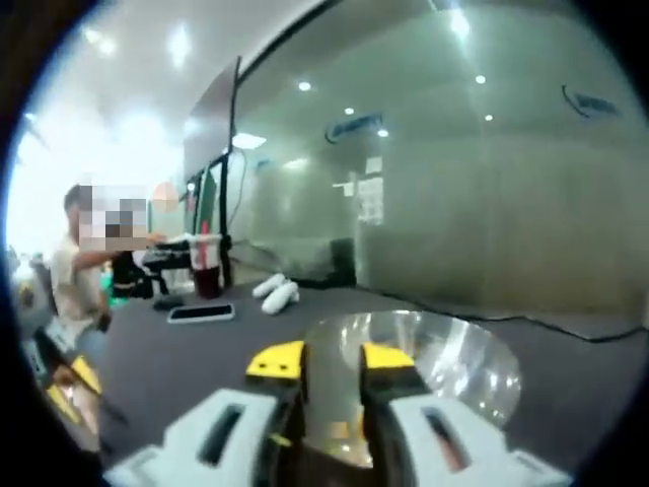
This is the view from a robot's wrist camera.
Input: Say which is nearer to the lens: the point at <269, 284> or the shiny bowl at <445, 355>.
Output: The shiny bowl at <445, 355>, I think.
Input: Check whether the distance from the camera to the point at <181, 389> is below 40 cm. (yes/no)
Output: yes
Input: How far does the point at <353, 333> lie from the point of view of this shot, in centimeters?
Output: The point at <353, 333> sits about 21.4 cm away.
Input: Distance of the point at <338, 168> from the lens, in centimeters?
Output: I'd estimate 69.9 cm.
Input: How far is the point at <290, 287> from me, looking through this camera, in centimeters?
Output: About 51.3 cm from the camera.
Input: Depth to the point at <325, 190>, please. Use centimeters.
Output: The depth is 75.6 cm.
